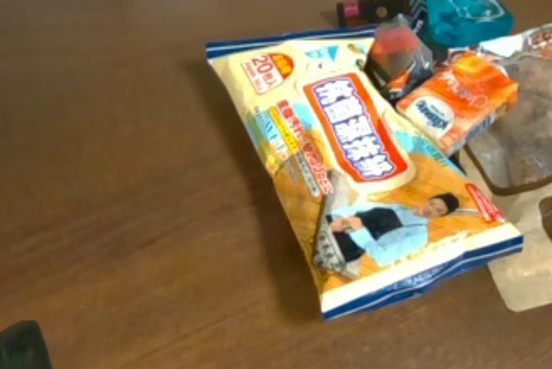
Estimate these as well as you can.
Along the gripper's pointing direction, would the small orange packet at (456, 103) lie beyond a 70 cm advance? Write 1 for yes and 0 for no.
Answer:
0
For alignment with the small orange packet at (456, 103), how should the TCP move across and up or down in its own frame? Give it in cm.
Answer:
9.8 cm right, 6.8 cm down
